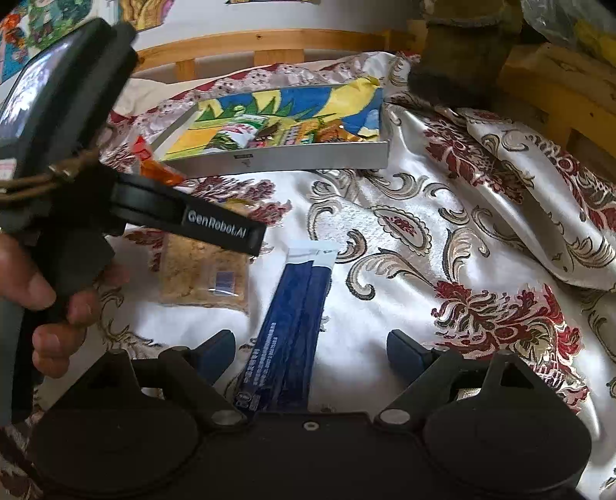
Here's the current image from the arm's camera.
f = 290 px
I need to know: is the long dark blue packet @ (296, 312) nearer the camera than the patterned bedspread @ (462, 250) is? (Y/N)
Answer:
Y
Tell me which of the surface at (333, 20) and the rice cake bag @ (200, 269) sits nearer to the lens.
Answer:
The rice cake bag @ (200, 269) is the nearer one.
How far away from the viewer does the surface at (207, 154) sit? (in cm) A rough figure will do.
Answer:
About 32 centimetres.
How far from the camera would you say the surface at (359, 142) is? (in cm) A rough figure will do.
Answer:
Its depth is about 29 centimetres.
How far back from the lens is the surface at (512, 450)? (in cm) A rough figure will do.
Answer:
The depth is 4 centimetres.
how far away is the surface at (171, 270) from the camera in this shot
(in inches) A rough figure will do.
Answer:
It's 9 inches away.
